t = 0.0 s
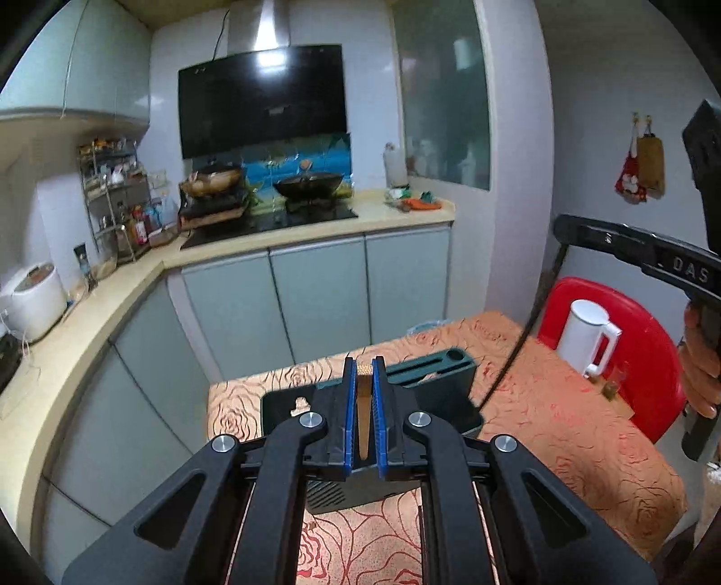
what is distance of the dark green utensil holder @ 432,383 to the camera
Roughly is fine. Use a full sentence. The distance from the camera to the dark green utensil holder @ 432,383 is 24 cm.
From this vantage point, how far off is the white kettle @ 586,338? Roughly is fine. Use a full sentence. Along the camera's viewing axis, the white kettle @ 586,338 is 59 cm out.
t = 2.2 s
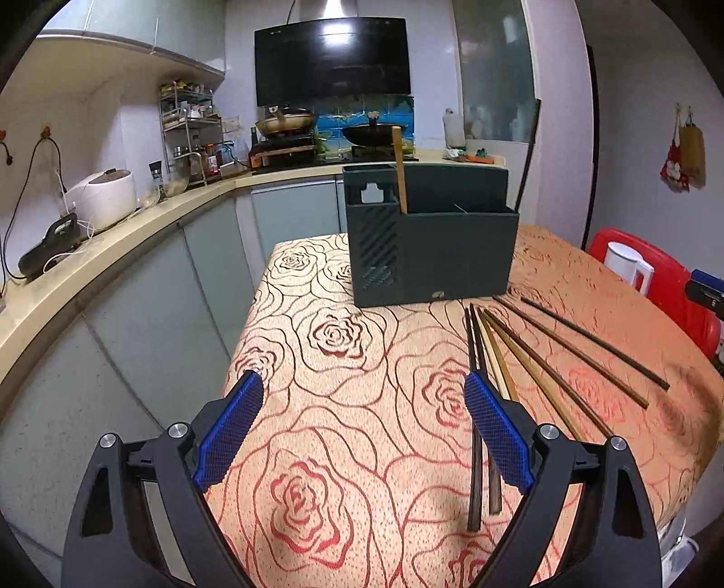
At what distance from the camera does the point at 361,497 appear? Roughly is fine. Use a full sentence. Measured from the camera, the point at 361,497 is 15 cm away.
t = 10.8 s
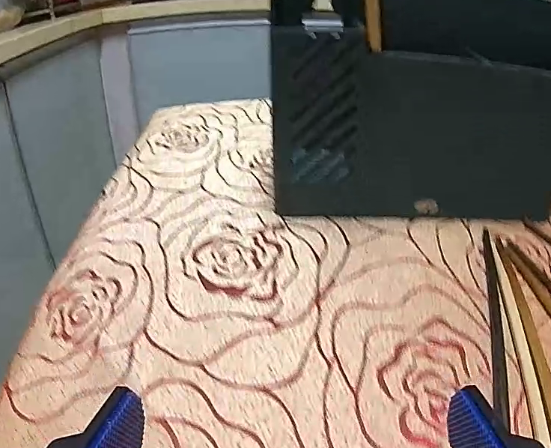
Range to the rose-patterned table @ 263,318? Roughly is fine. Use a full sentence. The range from the camera to the rose-patterned table @ 263,318 is 23 cm.
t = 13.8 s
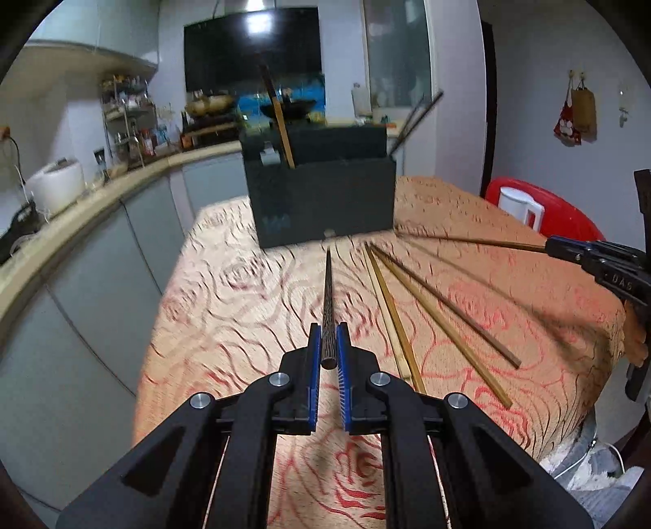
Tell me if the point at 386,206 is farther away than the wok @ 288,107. No.
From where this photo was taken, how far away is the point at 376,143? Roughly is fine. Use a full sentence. The distance from the camera to the point at 376,143 is 34 cm.
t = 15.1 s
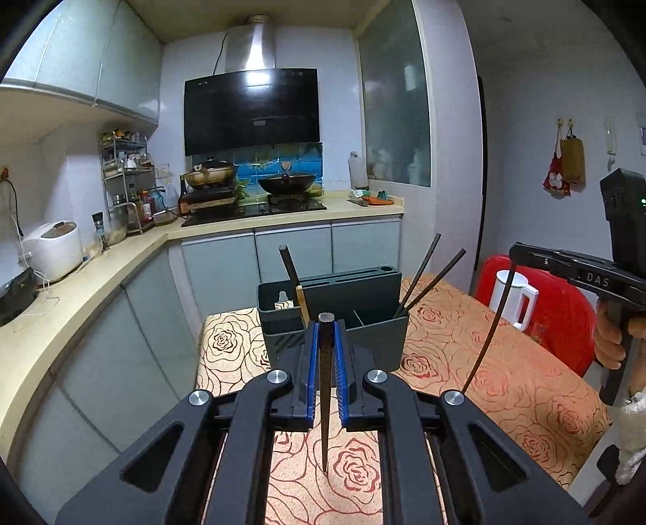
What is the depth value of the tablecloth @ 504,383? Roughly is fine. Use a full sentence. Seen from the camera, the tablecloth @ 504,383 lies at a depth of 31 cm.
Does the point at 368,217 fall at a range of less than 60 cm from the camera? No.
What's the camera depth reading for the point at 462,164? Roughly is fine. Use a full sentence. The point at 462,164 is at a depth of 91 cm.
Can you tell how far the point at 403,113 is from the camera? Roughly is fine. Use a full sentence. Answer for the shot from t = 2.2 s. The z-distance from the camera to the point at 403,113 is 136 cm.
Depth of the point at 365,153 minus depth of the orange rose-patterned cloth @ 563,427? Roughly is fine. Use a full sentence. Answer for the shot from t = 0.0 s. Depth-wise, the point at 365,153 exceeds the orange rose-patterned cloth @ 563,427 by 107 cm.
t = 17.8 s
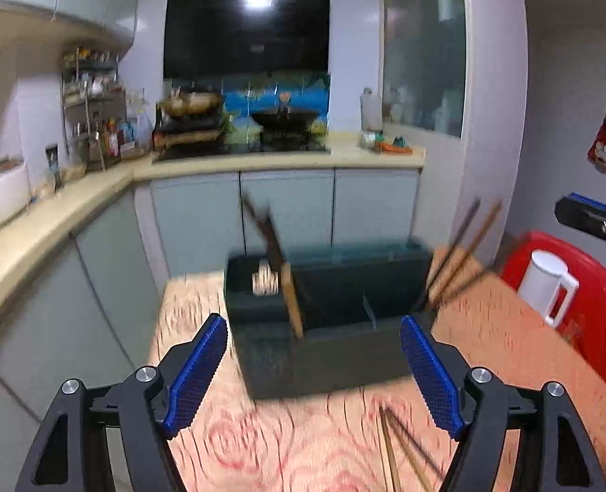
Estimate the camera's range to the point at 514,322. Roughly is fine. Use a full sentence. From the look of it, the point at 514,322 is 38 cm from the camera.
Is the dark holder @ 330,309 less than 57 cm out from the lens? Yes.
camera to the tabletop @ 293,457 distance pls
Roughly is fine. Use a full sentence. The photo places the tabletop @ 293,457 at a depth of 23 cm.
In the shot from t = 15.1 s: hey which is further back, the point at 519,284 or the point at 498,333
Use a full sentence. Of the point at 519,284 and the point at 498,333, the one sitting further away is the point at 519,284.
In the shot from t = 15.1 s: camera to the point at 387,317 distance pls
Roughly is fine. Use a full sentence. Looking through the camera, the point at 387,317 is about 38 cm away.
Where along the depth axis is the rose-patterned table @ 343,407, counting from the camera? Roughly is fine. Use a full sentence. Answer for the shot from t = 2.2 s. From the lens, the rose-patterned table @ 343,407 is about 22 cm away.
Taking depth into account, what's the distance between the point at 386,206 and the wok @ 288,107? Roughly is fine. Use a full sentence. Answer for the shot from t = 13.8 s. Going straight from the point at 386,206 to the wok @ 288,107 covers 103 cm.
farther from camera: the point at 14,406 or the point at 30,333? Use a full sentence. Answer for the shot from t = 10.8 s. Of the point at 14,406 and the point at 30,333, the one with the larger depth is the point at 30,333.
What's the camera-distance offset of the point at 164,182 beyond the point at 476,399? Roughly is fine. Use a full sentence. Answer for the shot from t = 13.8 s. The camera's distance to the point at 164,182 is greater than its distance to the point at 476,399 by 78 cm.
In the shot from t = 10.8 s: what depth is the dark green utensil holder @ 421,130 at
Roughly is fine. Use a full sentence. The dark green utensil holder @ 421,130 has a depth from the camera of 27 cm.
